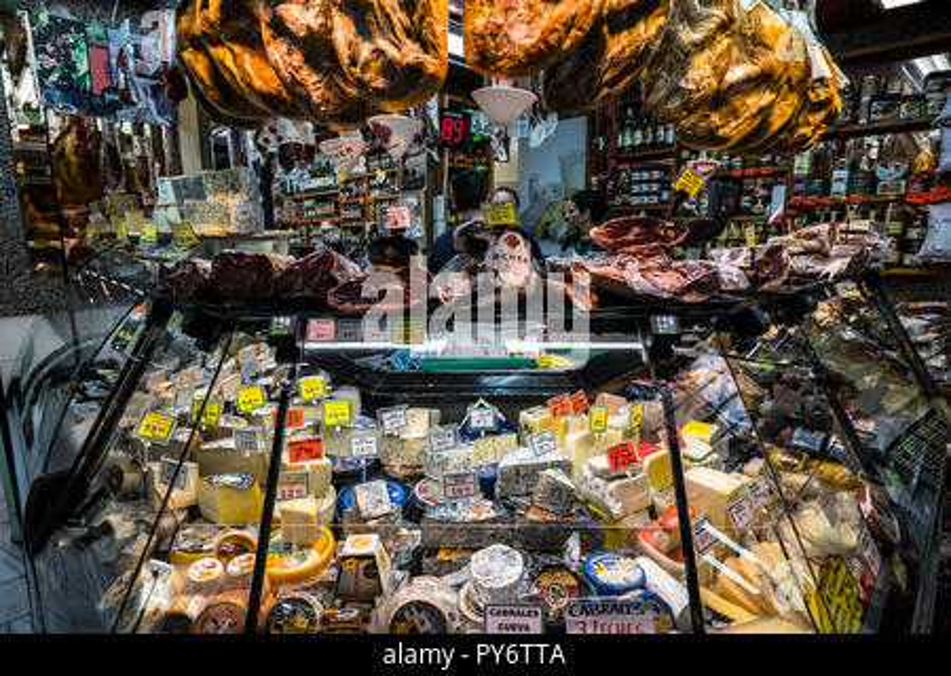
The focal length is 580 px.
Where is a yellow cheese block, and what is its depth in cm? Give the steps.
Position in the image: (231, 499)
Opposite edges: (199, 495), (263, 505)
Size in the image = √((263 − 199)² + (505 − 495)²) = 65 px
Real size ≈ 17.7 cm
Depth = focal length × real size / size in the image = 580 × 17.7 / 65 = 157.9 cm
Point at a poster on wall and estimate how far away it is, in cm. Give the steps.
Position in the image: (100, 72)
Opposite edges: (32, 36), (174, 106)
Size in the image = √((174 − 32)² + (106 − 36)²) = 158 px
Real size ≈ 61.0 cm
Depth = focal length × real size / size in the image = 580 × 61.0 / 158 = 223.9 cm
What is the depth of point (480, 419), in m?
1.852
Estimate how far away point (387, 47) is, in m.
1.041
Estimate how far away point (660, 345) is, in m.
1.353
